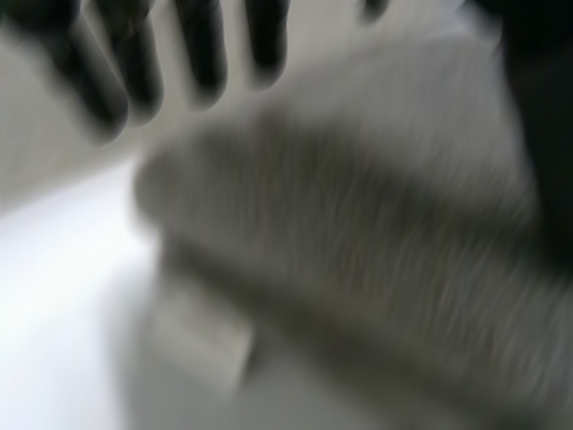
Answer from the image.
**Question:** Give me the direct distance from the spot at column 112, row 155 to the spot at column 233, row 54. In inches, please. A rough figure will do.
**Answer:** 10 inches.

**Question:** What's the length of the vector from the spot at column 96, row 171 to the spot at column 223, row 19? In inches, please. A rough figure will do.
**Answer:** 12 inches.

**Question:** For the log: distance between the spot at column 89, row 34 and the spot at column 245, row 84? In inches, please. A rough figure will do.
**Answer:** 9 inches.

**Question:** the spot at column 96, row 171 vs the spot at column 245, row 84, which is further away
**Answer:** The spot at column 245, row 84.

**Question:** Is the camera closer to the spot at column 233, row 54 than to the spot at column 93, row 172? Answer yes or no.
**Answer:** No.

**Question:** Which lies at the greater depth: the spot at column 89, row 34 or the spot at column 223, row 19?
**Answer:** The spot at column 223, row 19.

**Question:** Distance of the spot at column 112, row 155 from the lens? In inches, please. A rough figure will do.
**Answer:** 24 inches.

